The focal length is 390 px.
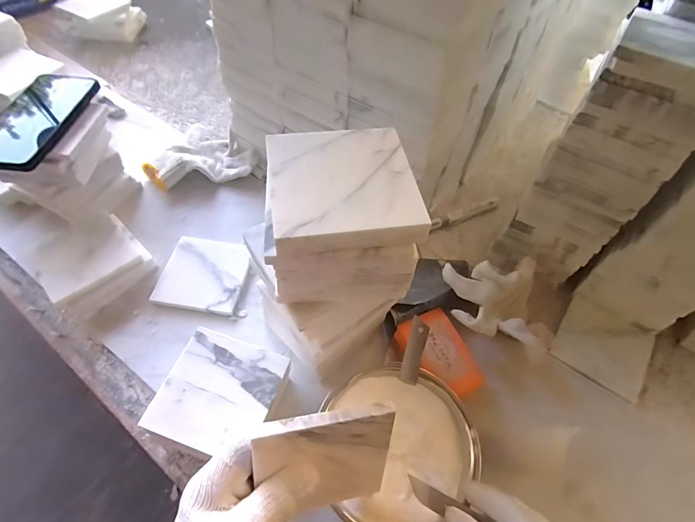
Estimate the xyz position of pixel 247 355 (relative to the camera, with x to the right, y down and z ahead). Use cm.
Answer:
(-9.7, 9.2, 37.7)

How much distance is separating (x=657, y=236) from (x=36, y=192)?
0.72m

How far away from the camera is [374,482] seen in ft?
1.01

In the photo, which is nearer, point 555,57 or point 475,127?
point 475,127

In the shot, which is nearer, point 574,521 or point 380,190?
point 380,190

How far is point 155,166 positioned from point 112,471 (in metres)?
0.97

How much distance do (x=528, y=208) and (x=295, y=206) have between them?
13.46 inches

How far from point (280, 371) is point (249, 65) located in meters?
0.36

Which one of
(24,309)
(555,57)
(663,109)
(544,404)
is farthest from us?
(555,57)

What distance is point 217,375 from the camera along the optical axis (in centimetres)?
36.5

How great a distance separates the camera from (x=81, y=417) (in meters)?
1.18

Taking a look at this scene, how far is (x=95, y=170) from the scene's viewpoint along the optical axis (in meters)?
0.50

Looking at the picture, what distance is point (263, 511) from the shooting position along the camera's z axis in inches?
9.83

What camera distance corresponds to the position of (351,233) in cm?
24.3

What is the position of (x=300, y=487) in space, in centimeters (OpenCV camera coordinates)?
(-3.2, 15.2, 26.0)

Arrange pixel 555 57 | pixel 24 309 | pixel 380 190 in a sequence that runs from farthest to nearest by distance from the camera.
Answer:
1. pixel 555 57
2. pixel 24 309
3. pixel 380 190

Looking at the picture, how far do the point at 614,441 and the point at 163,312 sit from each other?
524mm

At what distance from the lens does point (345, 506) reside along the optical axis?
1.067 feet

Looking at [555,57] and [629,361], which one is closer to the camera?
[629,361]

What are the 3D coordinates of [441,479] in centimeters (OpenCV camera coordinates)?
(8.6, 19.9, 35.3)

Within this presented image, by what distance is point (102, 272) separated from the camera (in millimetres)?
449

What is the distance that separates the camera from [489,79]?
0.47 m

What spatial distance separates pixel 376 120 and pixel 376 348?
0.837ft
